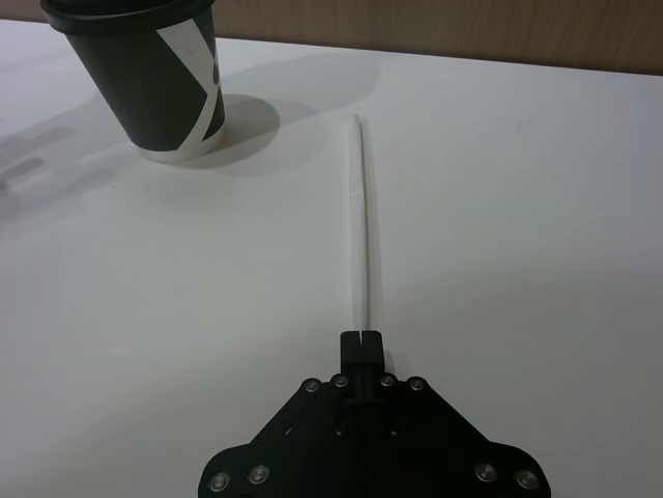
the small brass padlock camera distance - not in view
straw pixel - (361, 224)
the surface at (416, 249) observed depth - 219 mm
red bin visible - no
